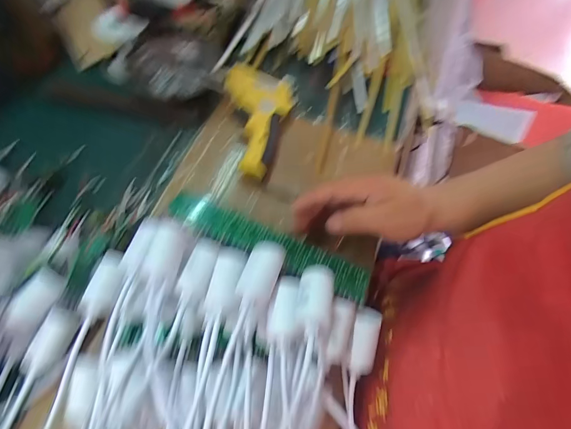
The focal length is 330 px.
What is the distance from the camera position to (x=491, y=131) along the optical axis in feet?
3.388

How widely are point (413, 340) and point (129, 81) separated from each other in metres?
0.482

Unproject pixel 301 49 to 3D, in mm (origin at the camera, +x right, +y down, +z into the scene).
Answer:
(25, -252, 508)

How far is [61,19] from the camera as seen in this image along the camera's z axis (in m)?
0.508

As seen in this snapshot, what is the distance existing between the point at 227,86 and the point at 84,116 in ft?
0.773

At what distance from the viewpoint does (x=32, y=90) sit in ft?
1.547

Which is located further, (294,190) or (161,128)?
(161,128)

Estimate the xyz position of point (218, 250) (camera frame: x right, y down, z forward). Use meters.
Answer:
(-0.057, 0.031, 0.283)

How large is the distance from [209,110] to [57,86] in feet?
0.761

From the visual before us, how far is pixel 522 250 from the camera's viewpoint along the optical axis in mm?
256

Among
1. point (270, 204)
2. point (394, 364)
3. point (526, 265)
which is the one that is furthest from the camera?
point (270, 204)

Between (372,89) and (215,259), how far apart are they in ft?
1.146

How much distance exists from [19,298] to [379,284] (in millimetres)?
355

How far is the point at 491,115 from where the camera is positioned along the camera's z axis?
1.003 m

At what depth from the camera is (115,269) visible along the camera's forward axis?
0.300m

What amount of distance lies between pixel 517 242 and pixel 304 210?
176 millimetres

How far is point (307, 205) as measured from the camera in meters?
0.310

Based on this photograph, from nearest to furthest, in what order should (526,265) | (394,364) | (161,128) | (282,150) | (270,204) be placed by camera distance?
(526,265) → (394,364) → (270,204) → (282,150) → (161,128)

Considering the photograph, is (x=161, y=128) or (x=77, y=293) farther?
(x=161, y=128)

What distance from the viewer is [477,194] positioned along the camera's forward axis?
331 mm

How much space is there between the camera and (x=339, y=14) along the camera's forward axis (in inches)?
21.40

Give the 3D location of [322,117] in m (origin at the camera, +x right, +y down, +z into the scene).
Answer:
(0.053, -0.140, 0.480)

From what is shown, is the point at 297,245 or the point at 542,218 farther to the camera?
the point at 297,245
